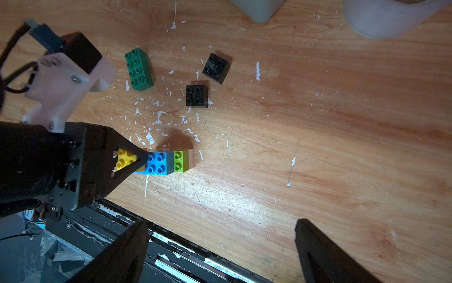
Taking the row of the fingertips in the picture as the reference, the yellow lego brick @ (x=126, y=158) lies above it.
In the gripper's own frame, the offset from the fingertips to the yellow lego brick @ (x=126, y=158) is 5.1 inches left, 1.2 inches down and 4.5 inches forward.
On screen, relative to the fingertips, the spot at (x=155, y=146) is higher.
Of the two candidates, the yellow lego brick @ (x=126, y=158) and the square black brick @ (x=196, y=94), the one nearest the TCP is the yellow lego brick.
